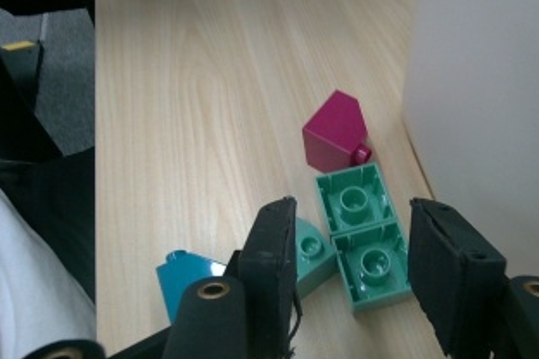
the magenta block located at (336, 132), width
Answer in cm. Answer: roughly 3.1 centimeters
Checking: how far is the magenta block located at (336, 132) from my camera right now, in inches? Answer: roughly 7.2 inches
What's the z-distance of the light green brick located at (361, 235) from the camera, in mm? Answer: roughly 167 millimeters
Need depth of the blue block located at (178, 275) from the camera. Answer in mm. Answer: roughly 154 millimeters
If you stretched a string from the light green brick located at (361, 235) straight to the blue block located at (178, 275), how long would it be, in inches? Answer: roughly 3.1 inches
